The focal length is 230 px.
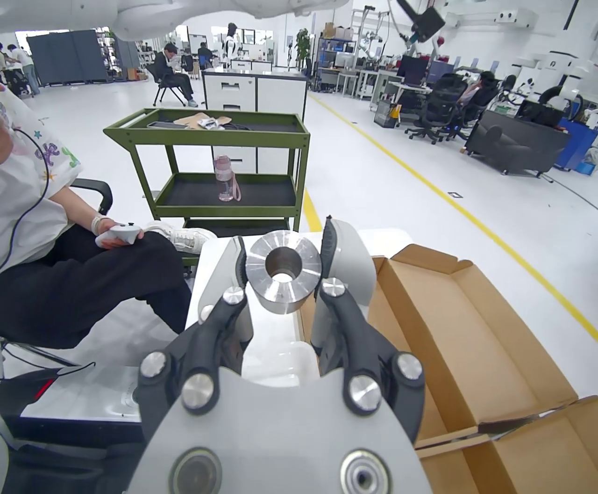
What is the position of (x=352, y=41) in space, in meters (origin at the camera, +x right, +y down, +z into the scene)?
(1.412, -4.481, 4.914)

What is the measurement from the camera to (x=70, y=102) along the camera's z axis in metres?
3.636

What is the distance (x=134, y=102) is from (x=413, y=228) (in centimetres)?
485.0

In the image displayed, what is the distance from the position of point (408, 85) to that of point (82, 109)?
5.398 m

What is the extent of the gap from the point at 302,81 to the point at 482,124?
2491 mm

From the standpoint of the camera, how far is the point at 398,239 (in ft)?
2.070

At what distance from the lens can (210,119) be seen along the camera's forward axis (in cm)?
96.0

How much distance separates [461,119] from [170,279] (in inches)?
167.91

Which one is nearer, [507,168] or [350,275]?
[350,275]

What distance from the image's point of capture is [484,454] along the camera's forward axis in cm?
25.0

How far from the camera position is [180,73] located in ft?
12.413

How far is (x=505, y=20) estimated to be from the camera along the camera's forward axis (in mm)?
3629

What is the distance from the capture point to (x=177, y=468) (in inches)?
1.69

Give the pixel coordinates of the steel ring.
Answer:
(282,272)

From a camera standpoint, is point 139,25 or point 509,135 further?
point 509,135

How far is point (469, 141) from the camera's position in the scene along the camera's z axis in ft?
9.208

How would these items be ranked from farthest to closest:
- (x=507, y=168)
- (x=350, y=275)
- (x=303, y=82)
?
1. (x=507, y=168)
2. (x=303, y=82)
3. (x=350, y=275)

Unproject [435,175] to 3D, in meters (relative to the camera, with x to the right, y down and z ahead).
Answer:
(1.576, -0.663, 2.379)
